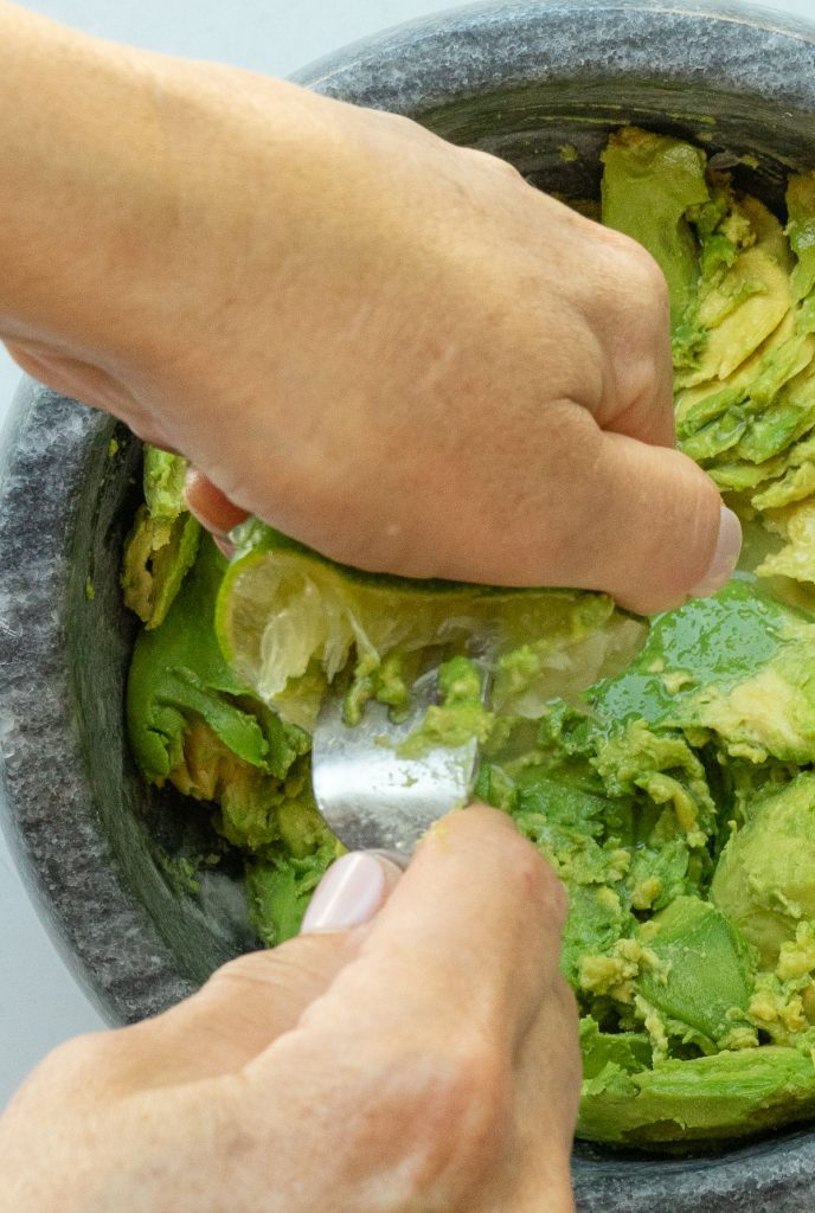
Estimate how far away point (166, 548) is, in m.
0.449
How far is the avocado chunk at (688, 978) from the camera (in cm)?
44.3
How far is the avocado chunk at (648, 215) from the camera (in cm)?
45.4
